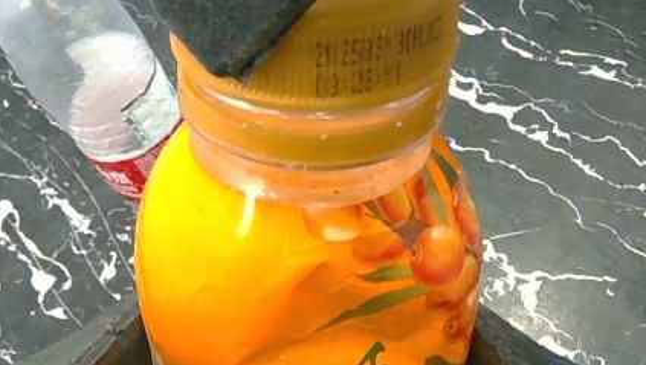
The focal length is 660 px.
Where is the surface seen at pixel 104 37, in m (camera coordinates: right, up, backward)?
(-0.104, 0.069, -0.319)

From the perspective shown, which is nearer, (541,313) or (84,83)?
(84,83)

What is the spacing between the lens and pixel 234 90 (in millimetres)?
82

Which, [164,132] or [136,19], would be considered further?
[136,19]

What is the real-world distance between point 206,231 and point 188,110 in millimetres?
18

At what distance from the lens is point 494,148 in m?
0.431

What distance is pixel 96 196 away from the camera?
47.2 centimetres

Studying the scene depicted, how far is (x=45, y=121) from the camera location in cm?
52.4

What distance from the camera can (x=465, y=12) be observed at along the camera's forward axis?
0.499 m

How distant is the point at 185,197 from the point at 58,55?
0.788ft

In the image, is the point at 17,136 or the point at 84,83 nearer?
the point at 84,83

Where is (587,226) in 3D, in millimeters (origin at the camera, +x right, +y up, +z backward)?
(156, -26, -389)

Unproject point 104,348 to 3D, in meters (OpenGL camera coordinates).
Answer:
(-0.035, -0.027, -0.104)

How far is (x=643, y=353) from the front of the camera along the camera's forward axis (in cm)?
34.5

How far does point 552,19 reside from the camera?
481 mm

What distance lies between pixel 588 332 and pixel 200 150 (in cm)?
32.1

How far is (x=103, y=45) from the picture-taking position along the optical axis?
32.0 cm

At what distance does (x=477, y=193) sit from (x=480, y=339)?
12.14 inches

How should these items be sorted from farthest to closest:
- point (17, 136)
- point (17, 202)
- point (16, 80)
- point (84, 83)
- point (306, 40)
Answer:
1. point (16, 80)
2. point (17, 136)
3. point (17, 202)
4. point (84, 83)
5. point (306, 40)

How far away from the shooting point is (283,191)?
0.091 m

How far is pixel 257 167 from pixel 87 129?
0.280 m

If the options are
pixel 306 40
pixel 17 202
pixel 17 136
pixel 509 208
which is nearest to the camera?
pixel 306 40
